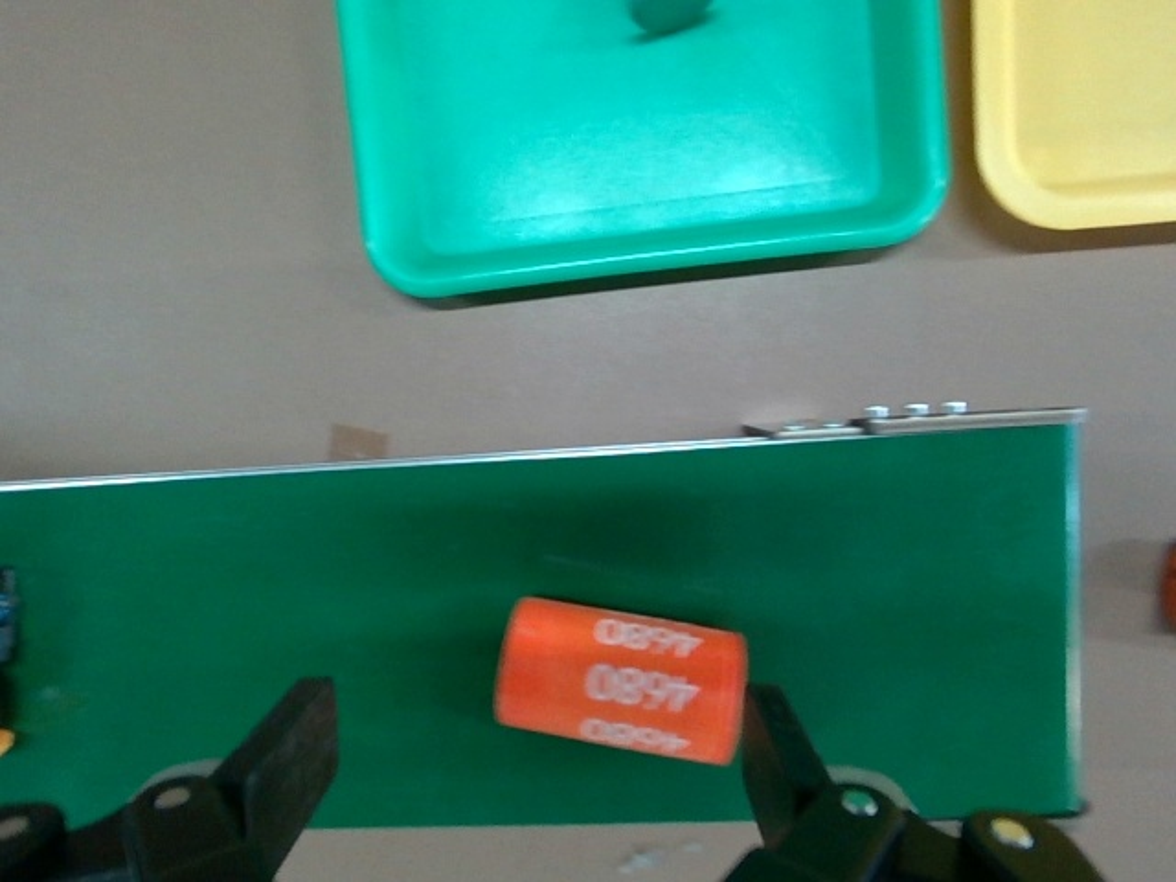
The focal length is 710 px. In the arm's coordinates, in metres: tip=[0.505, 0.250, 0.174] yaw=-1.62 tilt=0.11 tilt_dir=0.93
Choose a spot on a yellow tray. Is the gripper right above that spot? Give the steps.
Yellow tray: pixel (1075, 74)
Where the gripper would land: (583, 598)
Offset right in the image ~ 0.209 m
Offset up in the image ~ 0.211 m
Image right, in the arm's axes = (cos(yaw), sin(yaw)) = (cos(-1.62), sin(-1.62)) = (-0.049, -0.999)
Image up, in the arm's axes = (-sin(yaw), cos(yaw)) = (0.999, -0.049)
Move = offset right * image right + offset up * image up = 0.209 * (-0.049, -0.999) + 0.211 * (0.999, -0.049) = (0.201, -0.219) m
New position = tip + move = (0.505, 0.250) + (0.201, -0.219) = (0.706, 0.031) m
Distance to move = sqrt(0.201**2 + (-0.219)**2) = 0.297 m
Lined up (within 0.02 m)? 0.297 >= 0.02, so no
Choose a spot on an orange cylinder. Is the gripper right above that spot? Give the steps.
Orange cylinder: pixel (610, 678)
Where the gripper would land: (583, 598)
Offset right in the image ~ 0.010 m
Offset up in the image ~ -0.023 m
Image right, in the arm's axes = (cos(yaw), sin(yaw)) = (cos(-1.62), sin(-1.62)) = (-0.049, -0.999)
Image up, in the arm's axes = (-sin(yaw), cos(yaw)) = (0.999, -0.049)
Move = offset right * image right + offset up * image up = 0.010 * (-0.049, -0.999) + (-0.023) * (0.999, -0.049) = (-0.023, -0.009) m
New position = tip + move = (0.505, 0.250) + (-0.023, -0.009) = (0.482, 0.241) m
Distance to move = sqrt((-0.023)**2 + (-0.009)**2) = 0.025 m
Lined up (within 0.02 m)? 0.025 >= 0.02, so no
